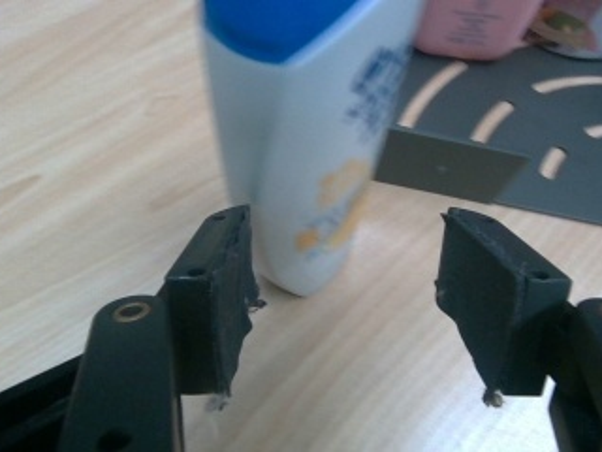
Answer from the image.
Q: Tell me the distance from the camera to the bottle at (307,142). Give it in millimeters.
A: 107 millimetres.
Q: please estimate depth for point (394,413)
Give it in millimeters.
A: 162 millimetres.
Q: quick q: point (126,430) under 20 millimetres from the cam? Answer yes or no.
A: No.
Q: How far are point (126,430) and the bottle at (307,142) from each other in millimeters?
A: 78 millimetres.
